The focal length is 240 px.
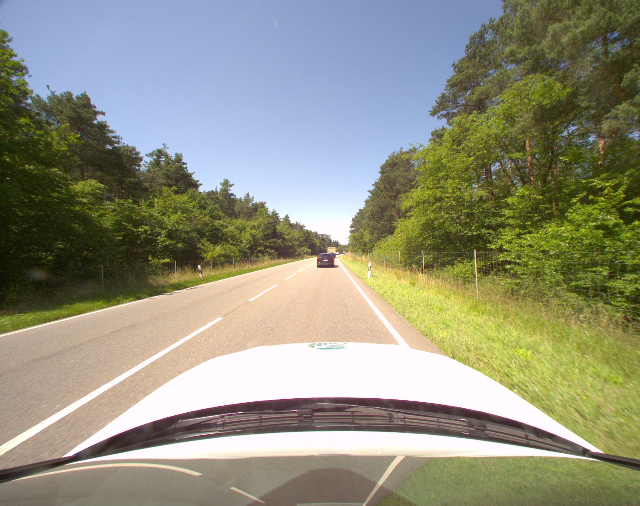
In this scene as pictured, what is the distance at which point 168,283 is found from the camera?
1308 centimetres

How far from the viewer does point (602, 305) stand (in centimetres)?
609

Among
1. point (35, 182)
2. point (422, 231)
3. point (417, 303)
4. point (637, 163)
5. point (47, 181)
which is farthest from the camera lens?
point (422, 231)

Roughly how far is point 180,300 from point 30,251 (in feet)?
43.5

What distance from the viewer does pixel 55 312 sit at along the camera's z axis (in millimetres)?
6286

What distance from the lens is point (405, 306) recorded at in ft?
20.7

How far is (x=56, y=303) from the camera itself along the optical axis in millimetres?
7925

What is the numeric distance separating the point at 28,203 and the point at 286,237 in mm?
53234

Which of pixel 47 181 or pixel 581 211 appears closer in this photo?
pixel 581 211

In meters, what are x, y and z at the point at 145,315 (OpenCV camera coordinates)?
(-4.57, 1.60, 6.12)

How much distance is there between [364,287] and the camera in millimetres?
10249

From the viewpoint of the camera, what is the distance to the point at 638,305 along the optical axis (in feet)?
20.2

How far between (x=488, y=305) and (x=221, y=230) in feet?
144

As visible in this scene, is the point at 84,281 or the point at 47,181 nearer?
the point at 47,181

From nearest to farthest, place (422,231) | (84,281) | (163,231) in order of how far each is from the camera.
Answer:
(84,281)
(422,231)
(163,231)

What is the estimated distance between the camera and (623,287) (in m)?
5.42

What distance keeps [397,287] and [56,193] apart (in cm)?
1755

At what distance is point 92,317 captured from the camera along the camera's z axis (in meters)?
6.07

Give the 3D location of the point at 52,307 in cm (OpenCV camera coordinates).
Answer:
(-828, 169, 729)

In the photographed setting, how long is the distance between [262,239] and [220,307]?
4503cm

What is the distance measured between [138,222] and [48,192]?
14384mm

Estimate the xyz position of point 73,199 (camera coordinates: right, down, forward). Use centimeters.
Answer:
(-1351, -277, 1292)

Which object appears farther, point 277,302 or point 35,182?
point 35,182
